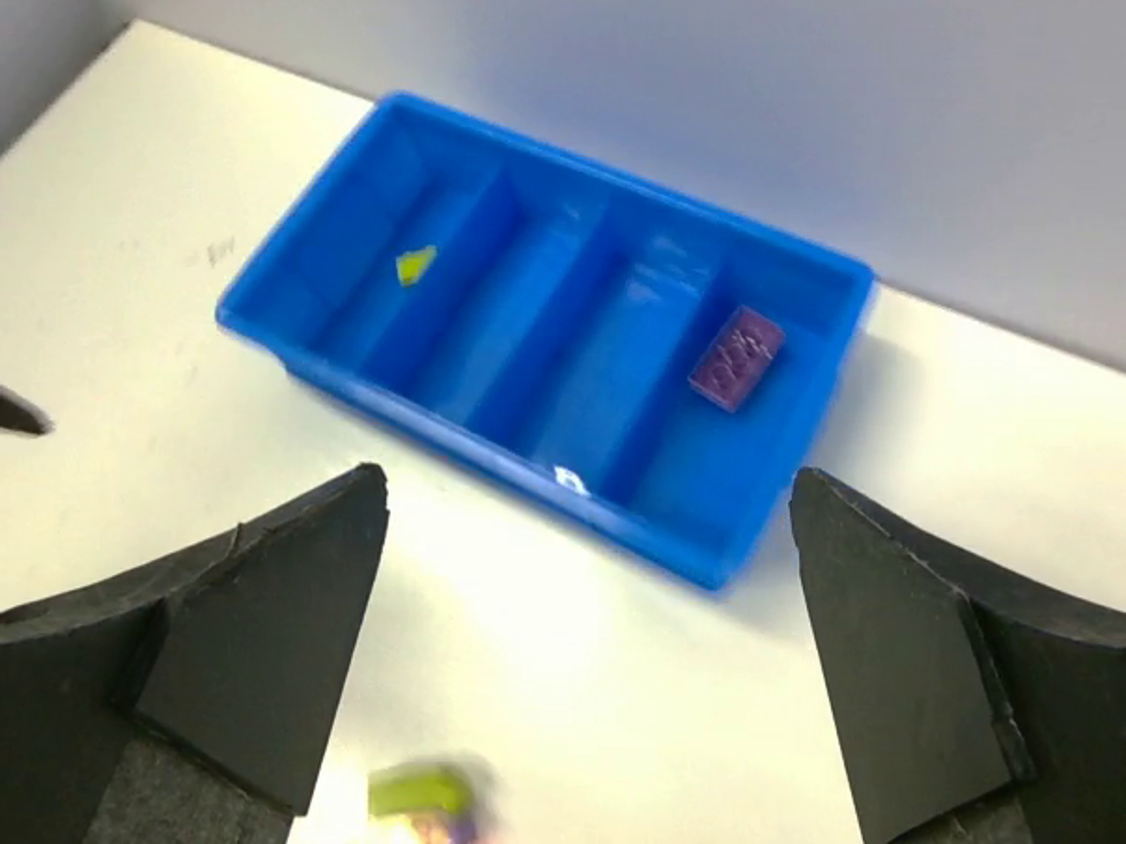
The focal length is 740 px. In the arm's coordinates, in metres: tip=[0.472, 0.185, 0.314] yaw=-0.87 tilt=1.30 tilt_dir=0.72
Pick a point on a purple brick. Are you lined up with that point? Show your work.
Purple brick: at (736, 359)
Going straight down, the gripper lands at: (655, 636)
Error right in the picture ≈ 0.054 m
Error up in the picture ≈ 0.161 m
Picture right, in the arm's axes = (cos(yaw), sin(yaw)) = (cos(-0.87), sin(-0.87)) = (0.645, -0.764)
Picture up, in the arm's axes = (-sin(yaw), cos(yaw)) = (0.764, 0.645)
Move = error right × picture right + error up × picture up = 0.054 × (0.645, -0.764) + 0.161 × (0.764, 0.645) = (0.158, 0.063) m
New position = tip + move = (0.472, 0.185) + (0.158, 0.063) = (0.630, 0.248) m
Distance to move = √(0.158² + 0.063²) = 0.170 m
Lined up (within 0.02 m)? 0.170 ≥ 0.02, so no
